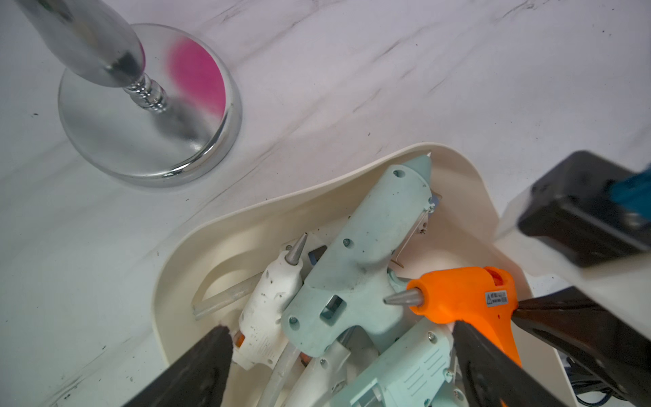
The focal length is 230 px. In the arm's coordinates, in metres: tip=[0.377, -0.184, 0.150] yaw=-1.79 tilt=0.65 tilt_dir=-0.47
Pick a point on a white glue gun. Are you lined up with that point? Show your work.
White glue gun: at (271, 302)
Where the gripper would land, going straight down: (321, 301)
Error right in the picture ≈ -0.033 m
Error up in the picture ≈ -0.003 m
Picture right, in the arm's axes = (cos(yaw), sin(yaw)) = (cos(-1.79), sin(-1.79)) = (-0.217, -0.976)
Picture up, in the arm's axes = (-sin(yaw), cos(yaw)) = (0.976, -0.217)
Move = error right × picture right + error up × picture up = -0.033 × (-0.217, -0.976) + (-0.003) × (0.976, -0.217) = (0.004, 0.033) m
Target = tip + move = (0.377, -0.184) + (0.004, 0.033) = (0.381, -0.151) m
Distance to move = √(0.004² + 0.033²) = 0.033 m
Lined up (within 0.02 m)? 0.033 ≥ 0.02, so no
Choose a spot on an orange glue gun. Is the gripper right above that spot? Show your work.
Orange glue gun: at (465, 299)
Where the gripper would land, going straight down: (321, 301)
Error right in the picture ≈ 0.083 m
Error up in the picture ≈ 0.003 m
Picture right, in the arm's axes = (cos(yaw), sin(yaw)) = (cos(-1.79), sin(-1.79)) = (-0.217, -0.976)
Picture up, in the arm's axes = (-sin(yaw), cos(yaw)) = (0.976, -0.217)
Move = error right × picture right + error up × picture up = 0.083 × (-0.217, -0.976) + 0.003 × (0.976, -0.217) = (-0.015, -0.082) m
Target = tip + move = (0.377, -0.184) + (-0.015, -0.082) = (0.362, -0.266) m
Distance to move = √((-0.015)² + (-0.082)²) = 0.083 m
Lined up (within 0.02 m)? 0.083 ≥ 0.02, so no
